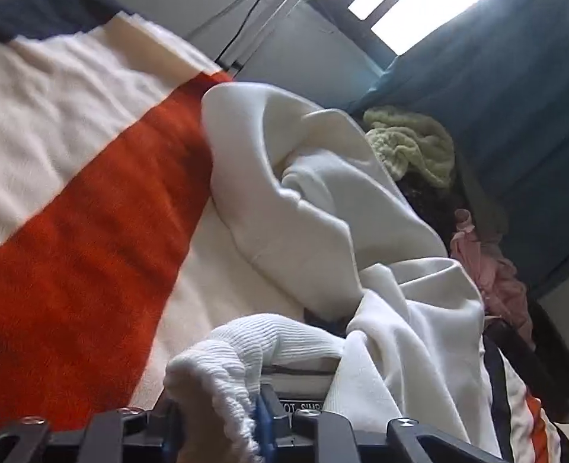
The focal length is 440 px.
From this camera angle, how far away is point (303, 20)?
1.627 meters

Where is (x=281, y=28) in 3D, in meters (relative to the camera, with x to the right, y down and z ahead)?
(0.011, -0.802, 1.631)

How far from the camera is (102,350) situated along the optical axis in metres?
0.195

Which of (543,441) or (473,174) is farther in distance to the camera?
(473,174)

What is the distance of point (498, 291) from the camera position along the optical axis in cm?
150.4

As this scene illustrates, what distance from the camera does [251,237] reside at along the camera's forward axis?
0.363 meters

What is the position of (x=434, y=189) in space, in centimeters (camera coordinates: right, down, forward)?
(53.6, -15.7, 153.1)

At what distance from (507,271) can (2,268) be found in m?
1.745

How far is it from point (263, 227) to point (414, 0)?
1.764 metres

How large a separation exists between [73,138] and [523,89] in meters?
1.871

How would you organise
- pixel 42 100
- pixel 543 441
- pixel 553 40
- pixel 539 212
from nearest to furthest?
pixel 42 100 < pixel 543 441 < pixel 553 40 < pixel 539 212

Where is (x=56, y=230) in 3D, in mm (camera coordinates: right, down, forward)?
(-124, -3, 222)

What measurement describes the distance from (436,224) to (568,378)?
100.7 cm

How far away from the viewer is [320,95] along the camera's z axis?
1730 millimetres

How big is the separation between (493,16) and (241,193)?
1.673 metres

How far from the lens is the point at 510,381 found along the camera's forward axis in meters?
0.794

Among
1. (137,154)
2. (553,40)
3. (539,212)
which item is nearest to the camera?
(137,154)

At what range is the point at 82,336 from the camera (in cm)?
19.1

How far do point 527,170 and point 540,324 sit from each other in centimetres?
73.2

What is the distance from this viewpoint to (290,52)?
166.7 cm

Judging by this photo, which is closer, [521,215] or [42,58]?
[42,58]

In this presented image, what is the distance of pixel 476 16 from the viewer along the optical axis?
150.8 centimetres

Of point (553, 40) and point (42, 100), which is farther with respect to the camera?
point (553, 40)
